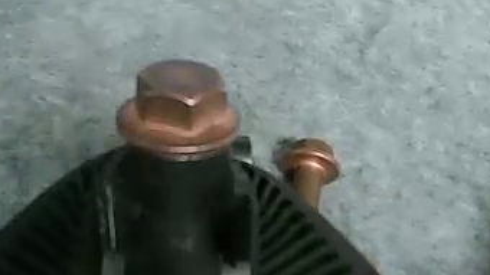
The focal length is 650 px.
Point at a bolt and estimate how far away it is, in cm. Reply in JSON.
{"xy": [309, 166], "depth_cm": 22.2}
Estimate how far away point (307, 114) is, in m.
0.253
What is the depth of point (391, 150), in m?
0.248
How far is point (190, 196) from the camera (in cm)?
10.7
